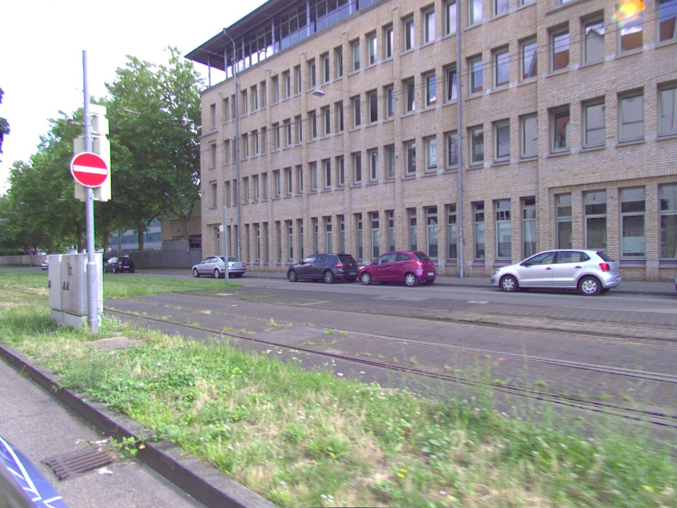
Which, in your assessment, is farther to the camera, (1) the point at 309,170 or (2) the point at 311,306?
(1) the point at 309,170

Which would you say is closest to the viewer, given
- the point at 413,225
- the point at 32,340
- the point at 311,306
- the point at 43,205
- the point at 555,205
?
the point at 32,340

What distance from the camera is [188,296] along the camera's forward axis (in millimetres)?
15758

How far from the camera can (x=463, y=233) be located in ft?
65.8

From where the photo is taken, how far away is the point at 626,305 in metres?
10.5

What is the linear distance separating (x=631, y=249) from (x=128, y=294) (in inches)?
749

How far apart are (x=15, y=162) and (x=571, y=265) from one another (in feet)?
232

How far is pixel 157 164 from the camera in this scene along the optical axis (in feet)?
120

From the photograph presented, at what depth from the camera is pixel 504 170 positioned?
18.8 meters

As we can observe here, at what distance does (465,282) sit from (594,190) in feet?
20.4

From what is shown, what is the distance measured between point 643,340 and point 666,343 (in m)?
0.31

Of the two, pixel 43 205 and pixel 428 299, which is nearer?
pixel 428 299

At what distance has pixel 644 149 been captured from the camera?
15111 mm

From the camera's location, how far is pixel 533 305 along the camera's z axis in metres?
10.2

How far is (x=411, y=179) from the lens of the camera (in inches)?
870

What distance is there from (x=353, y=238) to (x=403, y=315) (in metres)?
15.8

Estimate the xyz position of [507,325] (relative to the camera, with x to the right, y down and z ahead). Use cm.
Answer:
(326, 133, 803)

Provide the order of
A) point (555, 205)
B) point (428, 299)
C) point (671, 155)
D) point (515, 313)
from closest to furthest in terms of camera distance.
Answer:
point (515, 313)
point (428, 299)
point (671, 155)
point (555, 205)

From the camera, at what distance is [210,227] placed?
1431 inches

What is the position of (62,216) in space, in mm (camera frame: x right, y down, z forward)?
(-35261, -4633, 55186)

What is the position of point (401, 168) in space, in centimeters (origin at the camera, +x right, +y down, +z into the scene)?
(344, -451, 2272)

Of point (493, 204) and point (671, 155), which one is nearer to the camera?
point (671, 155)

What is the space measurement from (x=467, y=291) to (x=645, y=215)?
24.0 ft
